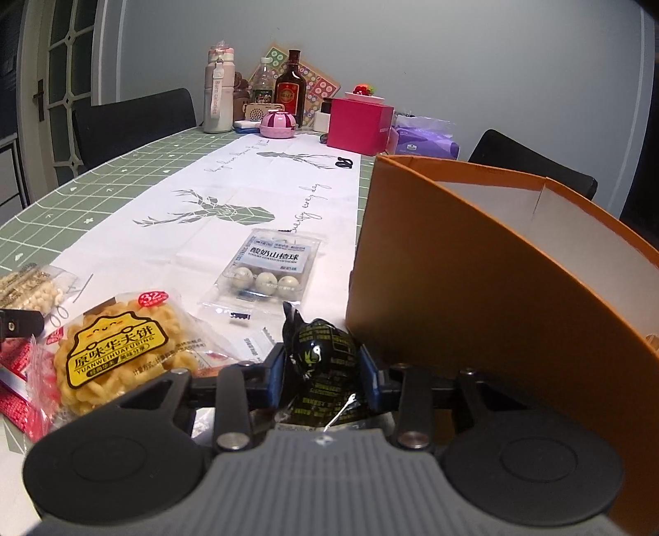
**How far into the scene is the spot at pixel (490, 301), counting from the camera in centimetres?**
Approximately 9.8 cm.

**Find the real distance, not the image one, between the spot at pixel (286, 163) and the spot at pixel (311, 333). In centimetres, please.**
Approximately 44.2 cm.

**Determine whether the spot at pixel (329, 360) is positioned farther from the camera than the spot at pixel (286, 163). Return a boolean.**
False

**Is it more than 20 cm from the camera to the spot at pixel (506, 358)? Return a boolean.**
False

